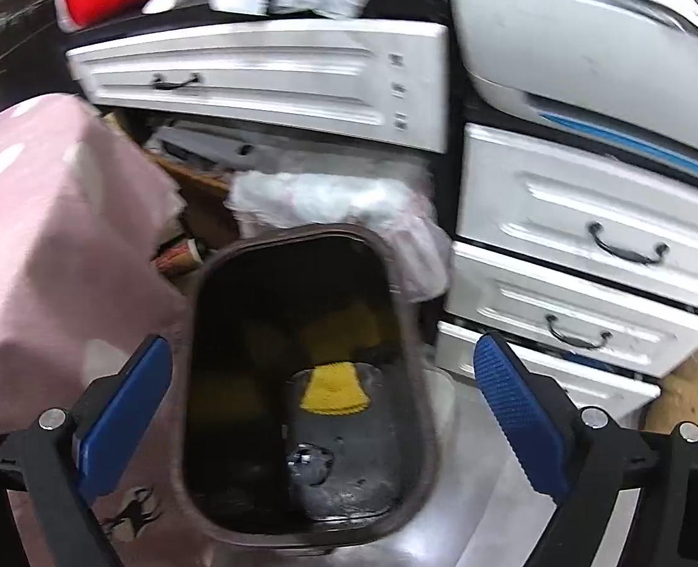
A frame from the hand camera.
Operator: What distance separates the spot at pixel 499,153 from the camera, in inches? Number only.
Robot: 14.6
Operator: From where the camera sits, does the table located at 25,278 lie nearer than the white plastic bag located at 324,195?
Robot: Yes
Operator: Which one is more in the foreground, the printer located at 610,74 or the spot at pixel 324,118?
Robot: printer located at 610,74
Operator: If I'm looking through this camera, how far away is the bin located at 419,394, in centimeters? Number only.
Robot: 28.8
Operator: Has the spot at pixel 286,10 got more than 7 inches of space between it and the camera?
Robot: Yes
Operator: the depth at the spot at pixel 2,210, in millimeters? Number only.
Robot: 233
